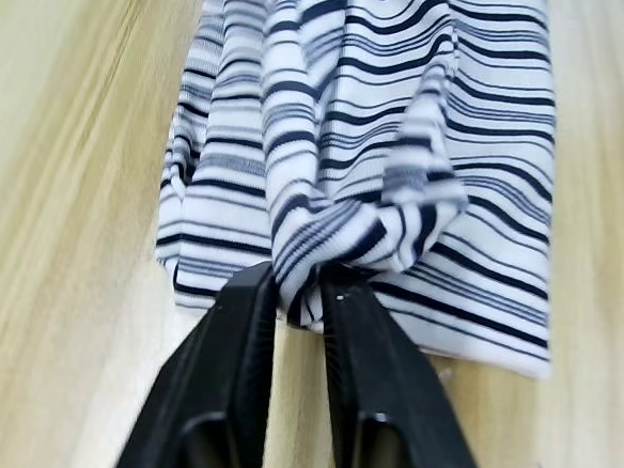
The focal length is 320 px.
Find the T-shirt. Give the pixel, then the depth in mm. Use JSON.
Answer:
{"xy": [370, 161], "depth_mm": 115}

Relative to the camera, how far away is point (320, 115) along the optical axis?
120 millimetres

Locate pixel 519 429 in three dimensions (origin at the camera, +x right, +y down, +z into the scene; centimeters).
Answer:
(7.9, 7.4, 11.9)

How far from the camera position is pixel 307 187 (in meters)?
0.098

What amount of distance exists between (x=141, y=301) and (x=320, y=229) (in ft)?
0.271

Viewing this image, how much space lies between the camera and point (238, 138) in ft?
0.418

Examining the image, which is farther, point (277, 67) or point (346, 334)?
point (277, 67)

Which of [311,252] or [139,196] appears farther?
[139,196]

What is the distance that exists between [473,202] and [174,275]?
0.114 m

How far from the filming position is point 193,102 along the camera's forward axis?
14.3 cm

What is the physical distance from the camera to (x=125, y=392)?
11.5cm

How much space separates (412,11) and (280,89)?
2.83 inches

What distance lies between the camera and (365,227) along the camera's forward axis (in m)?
0.083

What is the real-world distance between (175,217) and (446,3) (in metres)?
0.139

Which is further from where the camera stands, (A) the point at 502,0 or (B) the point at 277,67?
(A) the point at 502,0

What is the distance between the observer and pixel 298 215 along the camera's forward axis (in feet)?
0.300

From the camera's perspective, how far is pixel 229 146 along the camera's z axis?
0.126m

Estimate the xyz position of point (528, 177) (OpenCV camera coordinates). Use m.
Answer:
(0.084, -0.022, 0.129)
